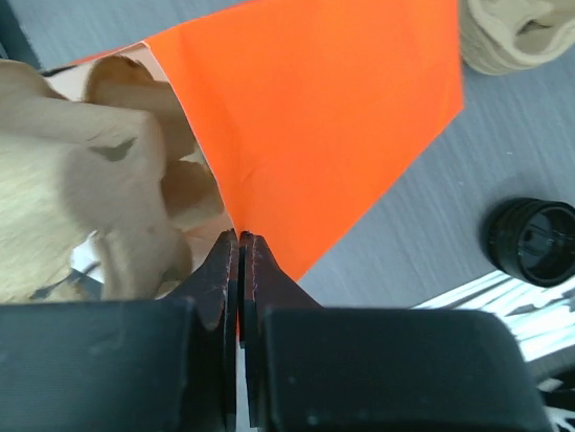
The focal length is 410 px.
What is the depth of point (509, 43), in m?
0.354
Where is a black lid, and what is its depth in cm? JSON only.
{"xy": [535, 237], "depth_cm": 43.1}
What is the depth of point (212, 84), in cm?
14.5
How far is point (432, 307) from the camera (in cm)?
48.0
